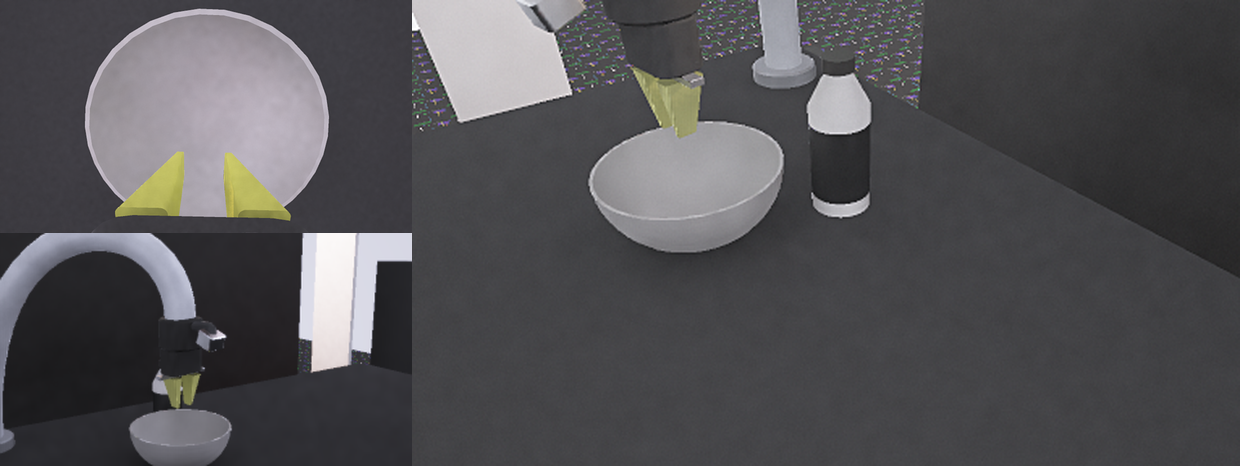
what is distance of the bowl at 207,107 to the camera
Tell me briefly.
Around 8.7 inches.

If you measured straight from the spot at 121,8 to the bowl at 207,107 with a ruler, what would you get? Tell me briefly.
Close to 4.6 inches.

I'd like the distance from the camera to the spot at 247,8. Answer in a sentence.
It's 7.6 inches away.

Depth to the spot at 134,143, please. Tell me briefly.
Approximately 8.2 inches.

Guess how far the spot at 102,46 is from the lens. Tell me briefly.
Looks like 8.1 inches.

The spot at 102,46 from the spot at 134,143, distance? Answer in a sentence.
The distance is about 3.7 inches.

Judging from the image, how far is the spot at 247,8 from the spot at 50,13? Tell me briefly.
roughly 6.8 inches

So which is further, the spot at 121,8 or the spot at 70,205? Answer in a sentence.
The spot at 70,205 is the more distant one.

